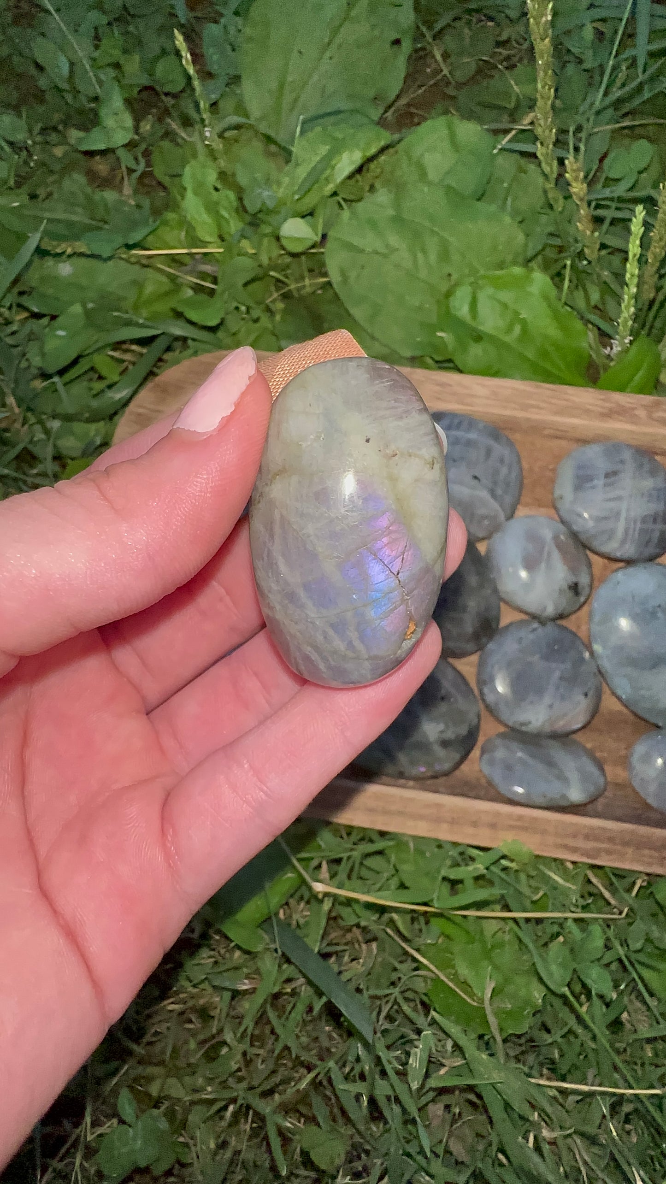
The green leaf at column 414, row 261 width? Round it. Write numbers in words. Two inches
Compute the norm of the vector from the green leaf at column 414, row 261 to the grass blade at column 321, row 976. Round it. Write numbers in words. Nine inches
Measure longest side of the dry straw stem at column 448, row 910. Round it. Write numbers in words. Four inches
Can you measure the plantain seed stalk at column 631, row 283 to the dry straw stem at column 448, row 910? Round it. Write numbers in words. Eight inches
